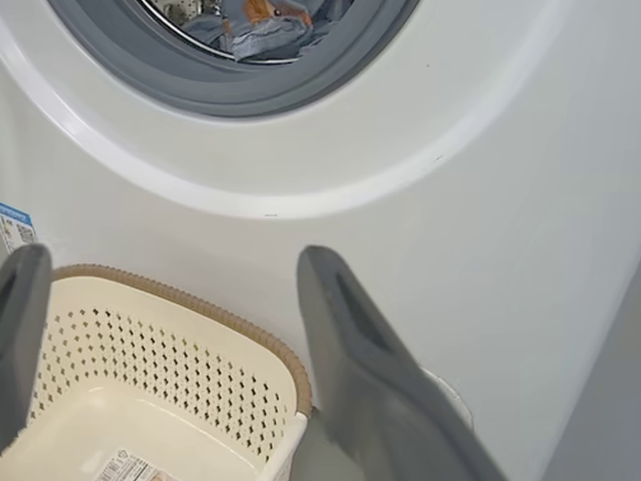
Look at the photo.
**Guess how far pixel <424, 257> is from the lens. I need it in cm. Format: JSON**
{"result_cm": 42.7}

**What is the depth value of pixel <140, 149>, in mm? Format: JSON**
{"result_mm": 494}

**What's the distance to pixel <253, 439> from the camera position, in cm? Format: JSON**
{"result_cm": 55.4}

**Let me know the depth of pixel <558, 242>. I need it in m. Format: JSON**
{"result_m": 0.382}

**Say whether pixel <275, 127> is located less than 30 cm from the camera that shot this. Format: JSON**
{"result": false}

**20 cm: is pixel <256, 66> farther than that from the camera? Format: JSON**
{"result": true}

